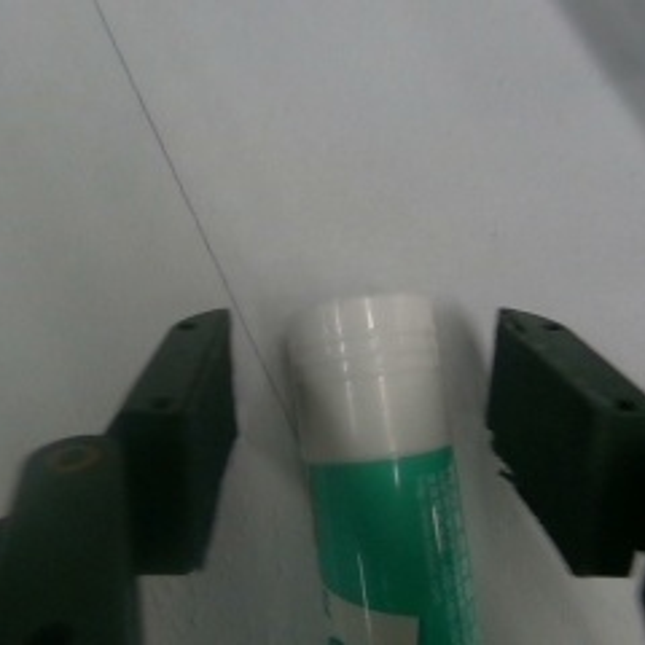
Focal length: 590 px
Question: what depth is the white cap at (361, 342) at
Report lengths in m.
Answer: Around 0.086 metres.

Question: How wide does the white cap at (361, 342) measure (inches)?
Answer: Something like 0.9 inches.

